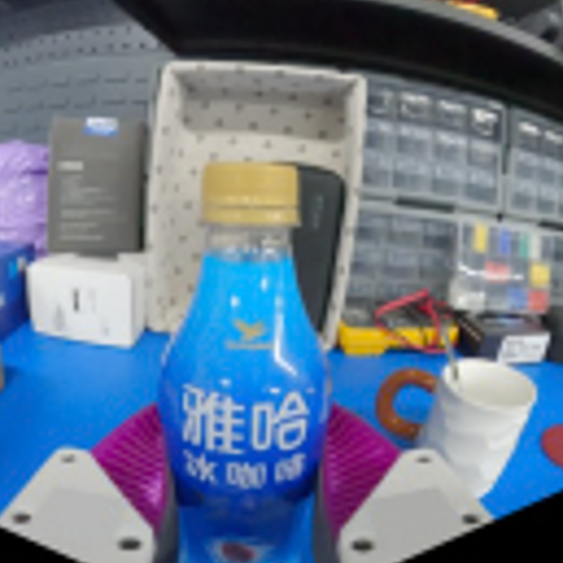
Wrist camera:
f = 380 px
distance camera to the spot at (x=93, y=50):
60.7 centimetres
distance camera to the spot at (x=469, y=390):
27.8 centimetres
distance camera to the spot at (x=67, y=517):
6.3 centimetres
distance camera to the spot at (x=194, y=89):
46.4 centimetres
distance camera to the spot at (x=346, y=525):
7.3 centimetres
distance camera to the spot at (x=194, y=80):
43.6 centimetres
